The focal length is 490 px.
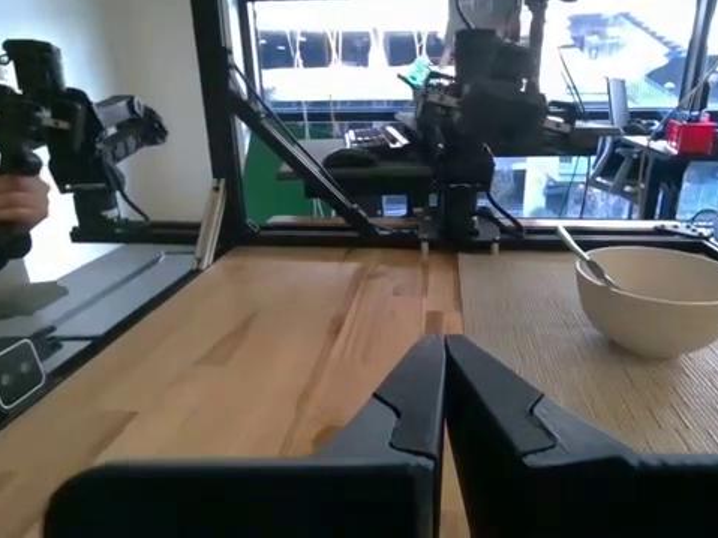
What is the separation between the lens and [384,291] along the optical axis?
0.61m

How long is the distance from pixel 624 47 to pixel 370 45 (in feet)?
5.39

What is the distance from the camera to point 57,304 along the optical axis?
607 mm

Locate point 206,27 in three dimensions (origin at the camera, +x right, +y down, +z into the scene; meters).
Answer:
(-0.215, -0.342, 0.709)

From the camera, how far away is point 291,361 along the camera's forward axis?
1.542 ft

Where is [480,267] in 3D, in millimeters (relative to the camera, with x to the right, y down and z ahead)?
(172, -2, 677)

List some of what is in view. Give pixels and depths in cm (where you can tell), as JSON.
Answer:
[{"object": "white bowl", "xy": [663, 298]}, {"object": "green-handled utensil", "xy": [582, 255], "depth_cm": 49.4}]

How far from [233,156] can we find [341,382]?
0.47 m

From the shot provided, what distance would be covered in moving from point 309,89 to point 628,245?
3.02 meters

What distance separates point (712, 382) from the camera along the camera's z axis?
0.40 meters

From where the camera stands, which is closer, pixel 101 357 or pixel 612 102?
pixel 101 357

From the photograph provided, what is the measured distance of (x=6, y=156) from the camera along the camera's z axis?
1.686 ft

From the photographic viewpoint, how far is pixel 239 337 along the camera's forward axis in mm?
521

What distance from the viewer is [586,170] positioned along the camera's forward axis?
294.0 cm

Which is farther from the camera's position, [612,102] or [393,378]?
[612,102]

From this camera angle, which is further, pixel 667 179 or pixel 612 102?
pixel 612 102

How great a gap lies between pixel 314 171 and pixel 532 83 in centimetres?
37.8

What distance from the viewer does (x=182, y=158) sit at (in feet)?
10.14
